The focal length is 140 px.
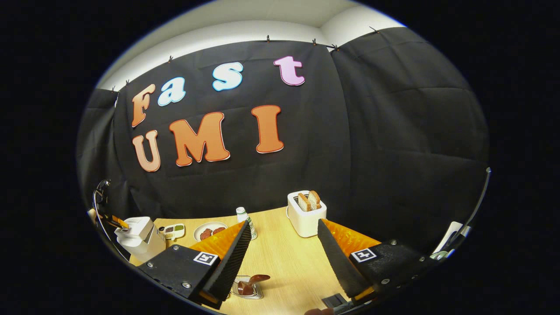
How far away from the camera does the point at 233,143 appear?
738mm

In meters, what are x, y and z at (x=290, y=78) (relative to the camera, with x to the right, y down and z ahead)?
(0.051, -0.575, 0.739)

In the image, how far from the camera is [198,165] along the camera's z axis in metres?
0.713

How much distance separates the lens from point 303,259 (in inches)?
14.24

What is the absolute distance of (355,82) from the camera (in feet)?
2.399

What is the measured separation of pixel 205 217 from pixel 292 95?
1053 mm

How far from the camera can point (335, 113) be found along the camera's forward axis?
2.792 feet

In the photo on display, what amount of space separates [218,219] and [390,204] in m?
1.029

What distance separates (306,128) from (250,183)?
19.62 inches

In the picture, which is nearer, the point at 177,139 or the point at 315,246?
the point at 315,246

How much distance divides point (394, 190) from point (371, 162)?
25.9cm

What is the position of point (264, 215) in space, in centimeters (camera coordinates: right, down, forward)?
(-9.2, 33.5, 70.4)

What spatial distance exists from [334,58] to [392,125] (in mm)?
782

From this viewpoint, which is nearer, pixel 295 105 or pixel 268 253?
pixel 268 253

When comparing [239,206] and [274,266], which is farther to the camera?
[239,206]

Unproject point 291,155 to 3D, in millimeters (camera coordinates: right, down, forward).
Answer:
(54, -31, 827)

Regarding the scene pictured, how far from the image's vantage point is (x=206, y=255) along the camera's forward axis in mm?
64

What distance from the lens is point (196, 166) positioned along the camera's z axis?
71.1cm

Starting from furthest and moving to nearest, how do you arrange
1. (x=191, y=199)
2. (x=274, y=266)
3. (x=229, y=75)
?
(x=191, y=199)
(x=229, y=75)
(x=274, y=266)

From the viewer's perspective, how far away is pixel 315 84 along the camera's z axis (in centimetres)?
78.4

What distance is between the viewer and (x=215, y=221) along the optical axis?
2.165ft

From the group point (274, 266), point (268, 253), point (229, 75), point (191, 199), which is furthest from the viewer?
point (191, 199)

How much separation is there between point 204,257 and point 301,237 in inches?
20.75
